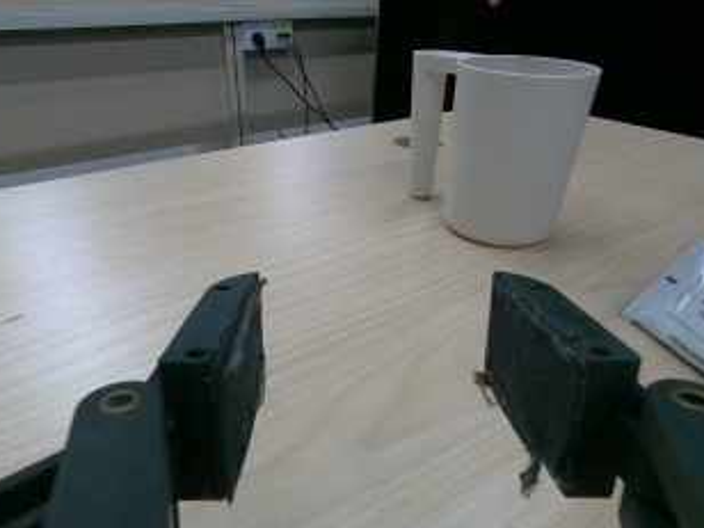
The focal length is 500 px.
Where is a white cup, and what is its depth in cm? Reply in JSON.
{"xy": [524, 97], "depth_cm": 24.6}
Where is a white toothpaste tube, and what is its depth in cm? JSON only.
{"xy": [702, 309], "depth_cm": 20.0}
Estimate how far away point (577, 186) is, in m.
0.385
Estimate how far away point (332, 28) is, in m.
1.612
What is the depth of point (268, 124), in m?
1.641
